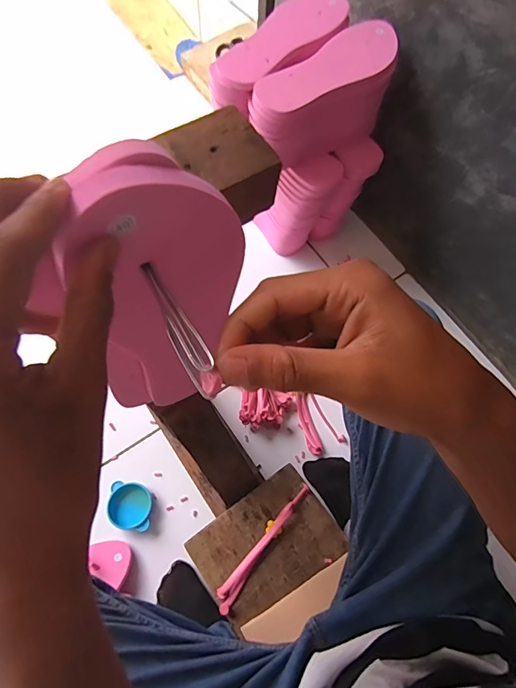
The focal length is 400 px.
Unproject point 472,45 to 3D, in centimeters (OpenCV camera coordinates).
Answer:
(29.1, -40.6, 54.7)

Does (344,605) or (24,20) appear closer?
(344,605)

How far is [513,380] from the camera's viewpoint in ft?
2.524

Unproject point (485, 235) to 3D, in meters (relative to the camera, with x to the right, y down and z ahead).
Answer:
(0.380, -0.182, 0.673)

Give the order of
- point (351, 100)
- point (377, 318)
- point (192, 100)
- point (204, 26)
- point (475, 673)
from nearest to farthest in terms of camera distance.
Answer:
1. point (377, 318)
2. point (475, 673)
3. point (351, 100)
4. point (192, 100)
5. point (204, 26)

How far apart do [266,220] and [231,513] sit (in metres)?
0.559

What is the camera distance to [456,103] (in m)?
0.602

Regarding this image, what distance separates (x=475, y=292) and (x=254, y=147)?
0.656m

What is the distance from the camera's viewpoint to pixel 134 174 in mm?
156

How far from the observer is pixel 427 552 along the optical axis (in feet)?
1.277

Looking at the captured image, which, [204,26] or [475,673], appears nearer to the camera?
[475,673]

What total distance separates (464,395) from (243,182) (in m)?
0.160

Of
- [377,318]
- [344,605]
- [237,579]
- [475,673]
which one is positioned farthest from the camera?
[237,579]

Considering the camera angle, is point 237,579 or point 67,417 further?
point 237,579

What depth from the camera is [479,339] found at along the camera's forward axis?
789mm

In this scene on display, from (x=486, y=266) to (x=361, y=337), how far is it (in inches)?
25.30

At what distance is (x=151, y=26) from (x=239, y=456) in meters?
1.482

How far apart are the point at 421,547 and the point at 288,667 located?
0.172m

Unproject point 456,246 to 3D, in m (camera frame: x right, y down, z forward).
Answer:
(0.362, -0.178, 0.736)

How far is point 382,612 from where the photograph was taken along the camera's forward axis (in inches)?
15.00

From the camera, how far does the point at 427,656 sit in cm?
35.1

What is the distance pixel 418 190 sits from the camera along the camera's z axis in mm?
746

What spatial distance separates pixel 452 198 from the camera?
0.692m
